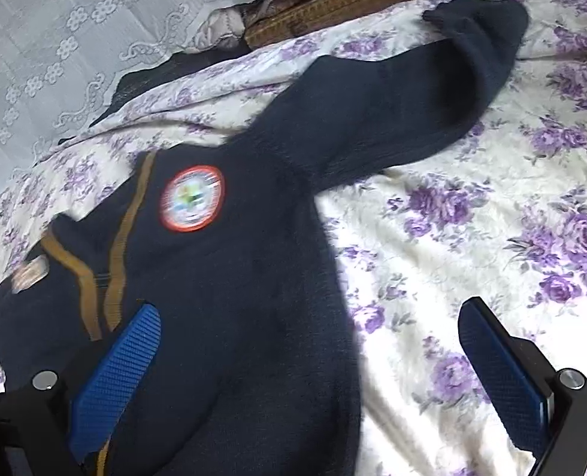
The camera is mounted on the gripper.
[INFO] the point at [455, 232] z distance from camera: 18.8 cm
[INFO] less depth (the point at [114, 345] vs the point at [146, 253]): the point at [114, 345]
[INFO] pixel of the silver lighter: not in this picture
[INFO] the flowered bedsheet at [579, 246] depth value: 14.4 cm
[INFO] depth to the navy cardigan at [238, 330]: 20.3 cm
